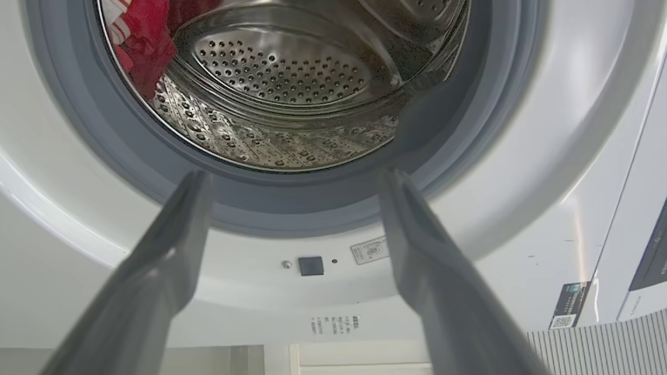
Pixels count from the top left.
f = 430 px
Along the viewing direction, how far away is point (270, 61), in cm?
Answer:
70.5 cm
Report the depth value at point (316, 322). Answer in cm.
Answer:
43.7 cm
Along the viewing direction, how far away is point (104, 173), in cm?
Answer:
35.4 cm
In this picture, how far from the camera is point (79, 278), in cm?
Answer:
39.9 cm
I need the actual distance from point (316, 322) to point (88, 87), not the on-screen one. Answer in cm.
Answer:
29.8 cm
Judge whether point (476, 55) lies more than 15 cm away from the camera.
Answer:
yes
